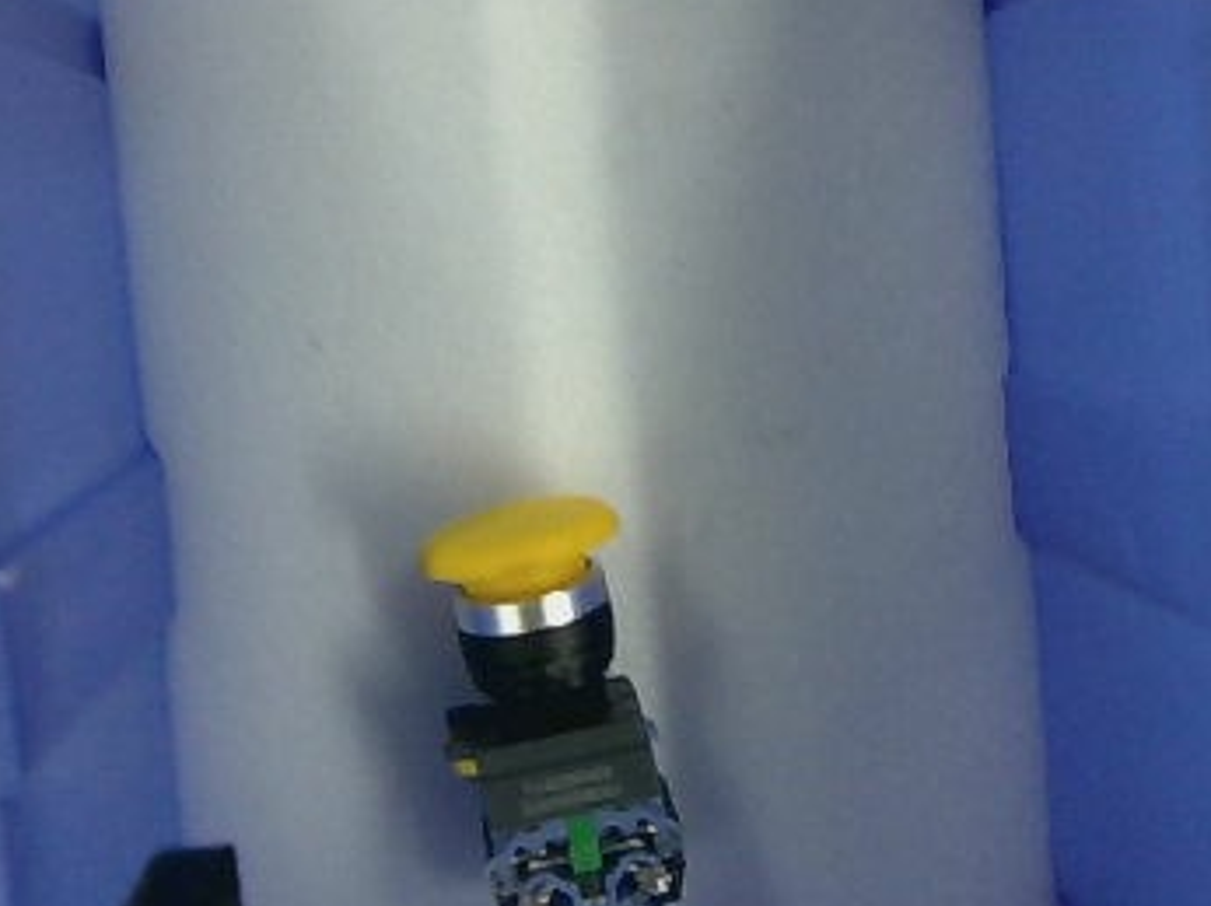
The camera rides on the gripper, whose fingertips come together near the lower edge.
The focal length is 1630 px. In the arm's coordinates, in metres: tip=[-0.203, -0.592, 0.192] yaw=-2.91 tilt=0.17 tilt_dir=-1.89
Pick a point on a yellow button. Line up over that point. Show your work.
Yellow button: at (551, 729)
Where the gripper would land: (609, 633)
Gap right in the picture ≈ -0.011 m
Gap up in the picture ≈ -0.018 m
Picture right, in the arm's axes = (cos(yaw), sin(yaw)) = (cos(-2.91), sin(-2.91)) = (-0.973, -0.230)
Picture up, in the arm's axes = (-sin(yaw), cos(yaw)) = (0.230, -0.973)
Move = gap right * picture right + gap up * picture up = -0.011 * (-0.973, -0.230) + (-0.018) * (0.230, -0.973) = (0.007, 0.020) m
Target = tip + move = (-0.203, -0.592) + (0.007, 0.020) = (-0.196, -0.572) m
Distance to move = sqrt(0.007^2 + 0.020^2) = 0.021 m
Already lined up (within 0.02 m)? 0.021 >= 0.02, so no
